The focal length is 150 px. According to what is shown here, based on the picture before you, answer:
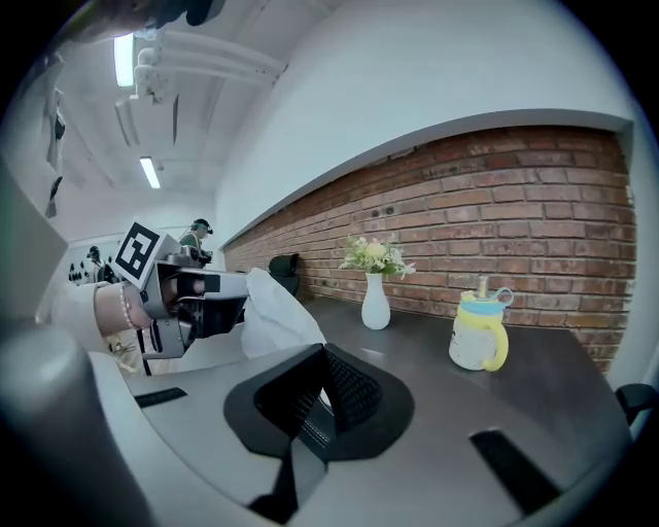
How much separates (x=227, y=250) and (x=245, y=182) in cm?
237.7

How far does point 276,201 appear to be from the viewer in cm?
106.9

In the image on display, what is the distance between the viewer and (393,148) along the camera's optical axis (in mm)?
500

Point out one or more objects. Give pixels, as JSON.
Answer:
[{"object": "tissue", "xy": [271, 315]}]

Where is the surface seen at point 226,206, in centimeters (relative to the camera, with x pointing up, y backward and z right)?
(107.8, -237.3, -179.7)

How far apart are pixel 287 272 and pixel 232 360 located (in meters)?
0.720

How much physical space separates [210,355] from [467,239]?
3.169 ft

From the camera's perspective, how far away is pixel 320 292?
1.043 m

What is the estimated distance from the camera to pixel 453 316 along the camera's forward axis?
0.494 meters

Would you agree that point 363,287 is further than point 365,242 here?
Yes

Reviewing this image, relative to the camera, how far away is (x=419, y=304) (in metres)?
0.593

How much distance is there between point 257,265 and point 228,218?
121.2cm

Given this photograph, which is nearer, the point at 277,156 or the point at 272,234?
the point at 277,156

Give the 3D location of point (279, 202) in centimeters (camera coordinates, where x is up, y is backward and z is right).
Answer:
(47.4, -106.2, -35.0)

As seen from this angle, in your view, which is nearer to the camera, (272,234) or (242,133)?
(272,234)

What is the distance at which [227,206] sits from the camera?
2.316m

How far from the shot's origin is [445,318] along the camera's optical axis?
1.683 feet

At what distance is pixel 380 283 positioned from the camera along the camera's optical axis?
0.523m
